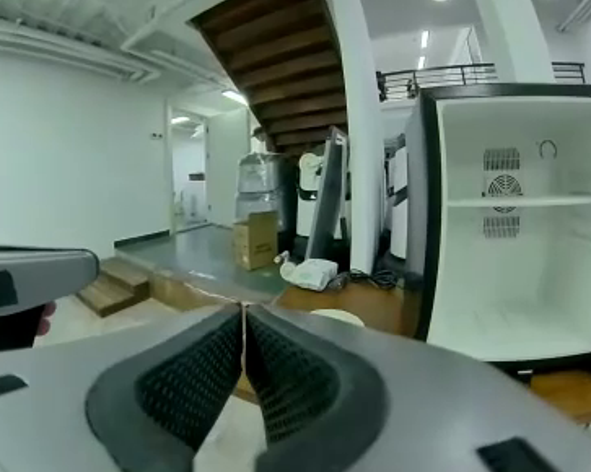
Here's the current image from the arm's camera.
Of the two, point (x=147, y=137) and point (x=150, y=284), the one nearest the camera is point (x=150, y=284).
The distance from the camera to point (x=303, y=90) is 357 centimetres.
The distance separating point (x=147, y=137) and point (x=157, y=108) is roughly 73 centimetres.
